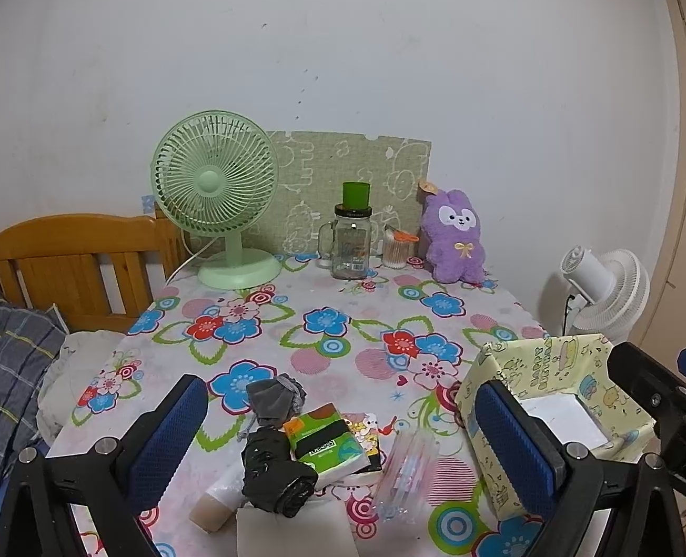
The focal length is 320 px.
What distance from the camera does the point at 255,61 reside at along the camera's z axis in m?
0.565

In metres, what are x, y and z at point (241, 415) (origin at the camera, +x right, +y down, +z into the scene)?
(-0.111, 0.149, 0.319)

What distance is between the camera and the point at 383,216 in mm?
741

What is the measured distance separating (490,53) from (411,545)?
2.948 feet

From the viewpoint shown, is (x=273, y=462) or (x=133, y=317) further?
(x=133, y=317)

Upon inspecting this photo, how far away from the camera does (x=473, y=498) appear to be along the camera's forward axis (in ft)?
0.757

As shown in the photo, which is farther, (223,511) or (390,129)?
(390,129)

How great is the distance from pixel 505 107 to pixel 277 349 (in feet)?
2.427

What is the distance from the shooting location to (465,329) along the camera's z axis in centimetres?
49.3

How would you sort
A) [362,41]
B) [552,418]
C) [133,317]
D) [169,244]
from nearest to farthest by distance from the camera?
[552,418] < [362,41] < [169,244] < [133,317]

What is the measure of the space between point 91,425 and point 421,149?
77.7 centimetres

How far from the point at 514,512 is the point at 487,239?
700 millimetres

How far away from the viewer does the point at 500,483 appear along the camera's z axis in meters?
0.213

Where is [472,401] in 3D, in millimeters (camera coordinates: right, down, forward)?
(131, 124, 294)

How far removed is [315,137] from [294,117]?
6.6 cm

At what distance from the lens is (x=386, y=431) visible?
1.025 ft

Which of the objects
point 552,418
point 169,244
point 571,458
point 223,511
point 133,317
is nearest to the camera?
point 571,458

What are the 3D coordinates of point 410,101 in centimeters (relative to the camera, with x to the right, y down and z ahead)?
(14.8, -39.2, 63.0)

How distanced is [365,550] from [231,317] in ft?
1.294

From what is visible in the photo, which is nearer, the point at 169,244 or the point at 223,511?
the point at 223,511

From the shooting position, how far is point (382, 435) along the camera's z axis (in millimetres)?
307

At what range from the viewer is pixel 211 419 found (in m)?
0.306

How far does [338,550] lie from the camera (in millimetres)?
181
